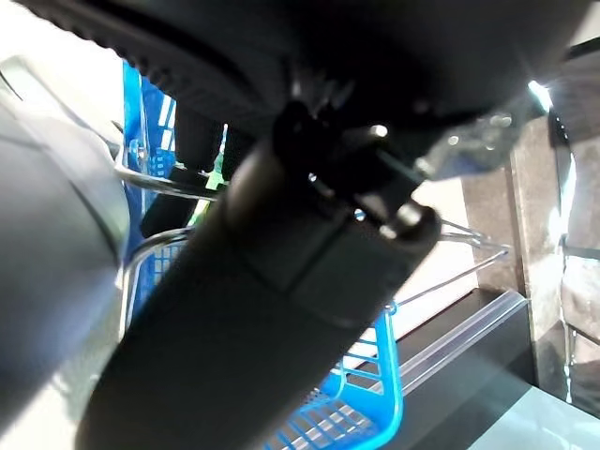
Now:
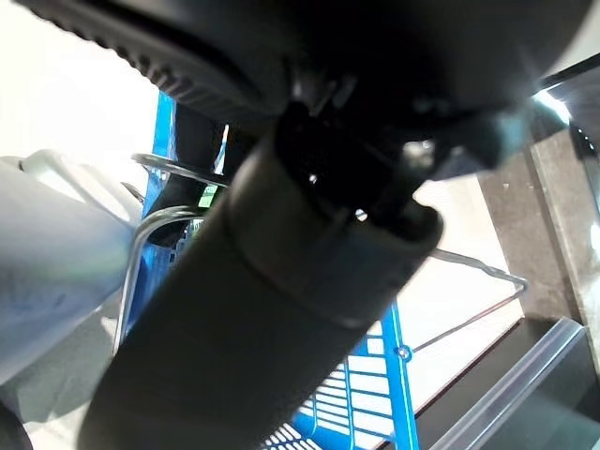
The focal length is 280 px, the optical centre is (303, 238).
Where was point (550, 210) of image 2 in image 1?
[515, 192]
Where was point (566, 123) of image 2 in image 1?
[546, 110]
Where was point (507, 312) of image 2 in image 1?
[464, 282]
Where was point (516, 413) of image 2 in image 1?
[452, 363]
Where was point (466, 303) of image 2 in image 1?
[427, 269]
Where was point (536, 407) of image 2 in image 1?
[471, 360]
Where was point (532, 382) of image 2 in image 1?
[471, 339]
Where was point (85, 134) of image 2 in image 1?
[79, 66]
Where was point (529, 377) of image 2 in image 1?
[469, 335]
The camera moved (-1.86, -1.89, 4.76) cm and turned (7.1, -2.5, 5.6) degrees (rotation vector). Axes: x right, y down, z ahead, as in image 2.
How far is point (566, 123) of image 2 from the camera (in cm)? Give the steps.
Same point in image 1: (546, 110)
Lens distortion: small
With the camera's turn undone = (546, 110) rotated by (-7.1, 2.5, -5.6) degrees = (542, 123)
Parallax in x = 542 − 566 = -24 px
Pixels from centre = 542 − 303 = 239 px
Depth = (focal length × move right − pixels from centre × move ahead) ÷ parallax = (280 × (-1.86) − 239 × 4.76) ÷ (-24) = (-520.8 − 1137.64) ÷ (-24) = -1658.44 ÷ (-24) = 69.1 cm
